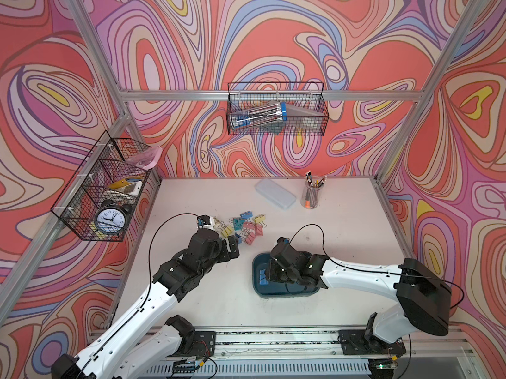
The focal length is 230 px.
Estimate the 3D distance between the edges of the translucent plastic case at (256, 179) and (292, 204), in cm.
23.7
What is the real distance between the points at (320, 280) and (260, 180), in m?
0.71
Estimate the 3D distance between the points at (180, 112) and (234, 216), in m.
0.50
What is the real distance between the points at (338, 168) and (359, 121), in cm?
27.1
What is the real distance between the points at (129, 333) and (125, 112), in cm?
84.2
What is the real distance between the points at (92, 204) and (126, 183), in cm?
11.9
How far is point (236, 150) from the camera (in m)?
1.13
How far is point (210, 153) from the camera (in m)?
1.15
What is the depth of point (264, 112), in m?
0.82
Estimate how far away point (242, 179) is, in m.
1.26
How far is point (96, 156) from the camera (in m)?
0.76
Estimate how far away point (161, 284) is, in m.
0.50
